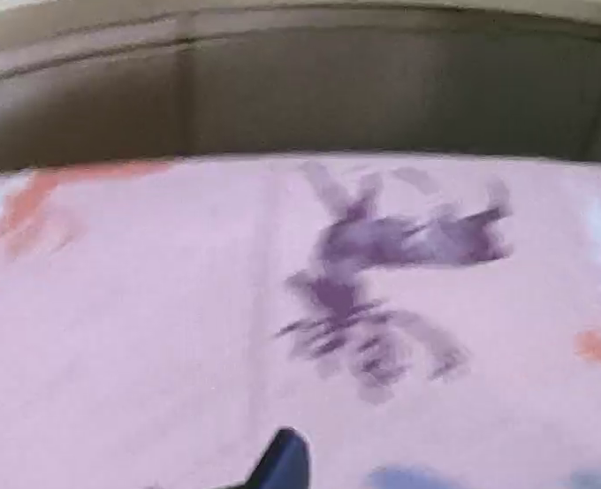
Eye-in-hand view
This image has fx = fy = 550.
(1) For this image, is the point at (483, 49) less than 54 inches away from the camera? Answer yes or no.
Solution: yes
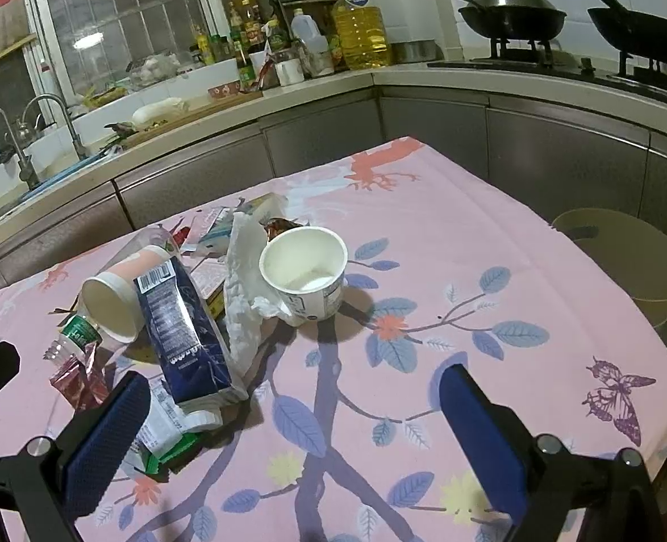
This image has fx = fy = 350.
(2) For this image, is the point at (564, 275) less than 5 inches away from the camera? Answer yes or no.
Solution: no
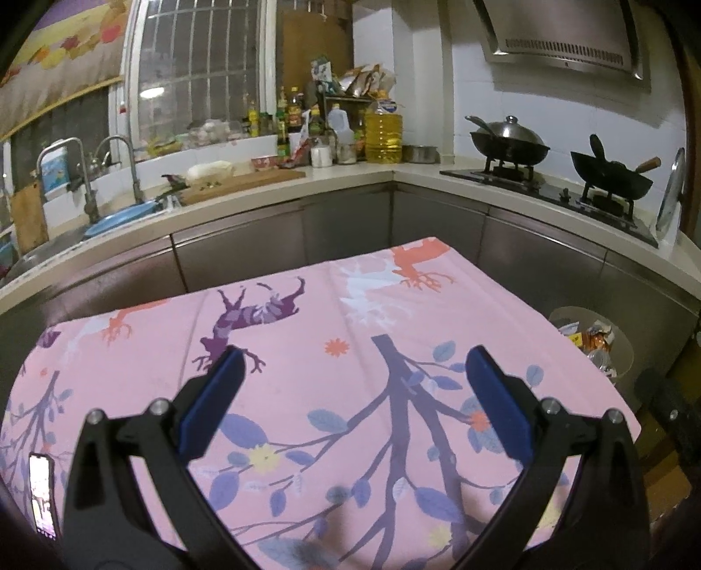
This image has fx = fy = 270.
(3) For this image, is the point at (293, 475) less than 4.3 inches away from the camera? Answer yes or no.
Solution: no
